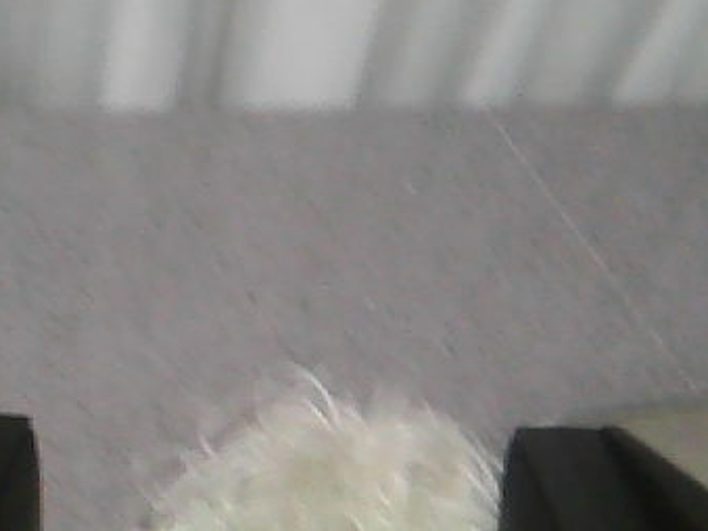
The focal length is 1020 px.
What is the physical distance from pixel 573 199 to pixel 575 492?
600 millimetres

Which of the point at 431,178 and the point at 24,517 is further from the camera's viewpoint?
the point at 431,178

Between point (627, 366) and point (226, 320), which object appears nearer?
point (226, 320)

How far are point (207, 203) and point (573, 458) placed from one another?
505 millimetres

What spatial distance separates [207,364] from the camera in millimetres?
500

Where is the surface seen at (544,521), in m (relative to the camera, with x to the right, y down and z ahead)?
(0.018, 0.024, 0.099)

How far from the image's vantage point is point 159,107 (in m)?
0.663

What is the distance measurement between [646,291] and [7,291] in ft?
1.202

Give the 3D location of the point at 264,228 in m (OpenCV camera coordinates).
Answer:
(-0.052, -0.021, 0.590)

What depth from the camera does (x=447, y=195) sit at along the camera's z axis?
2.154 ft

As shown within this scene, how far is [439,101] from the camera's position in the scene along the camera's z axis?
750 millimetres

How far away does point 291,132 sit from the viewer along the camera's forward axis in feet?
2.210

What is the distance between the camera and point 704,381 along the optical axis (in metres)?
0.575

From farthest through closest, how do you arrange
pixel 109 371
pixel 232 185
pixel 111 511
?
pixel 232 185, pixel 109 371, pixel 111 511

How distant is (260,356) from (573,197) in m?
0.273

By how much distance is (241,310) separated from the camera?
53.4 centimetres

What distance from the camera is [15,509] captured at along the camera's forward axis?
99 mm

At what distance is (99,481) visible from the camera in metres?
0.437

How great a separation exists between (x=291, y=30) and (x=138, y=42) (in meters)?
0.102

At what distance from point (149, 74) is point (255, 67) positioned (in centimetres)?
7.7

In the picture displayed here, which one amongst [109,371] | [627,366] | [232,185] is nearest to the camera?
[109,371]

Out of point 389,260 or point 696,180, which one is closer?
point 389,260

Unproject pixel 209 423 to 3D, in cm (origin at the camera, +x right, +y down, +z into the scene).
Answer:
(-6.7, 7.3, 47.4)
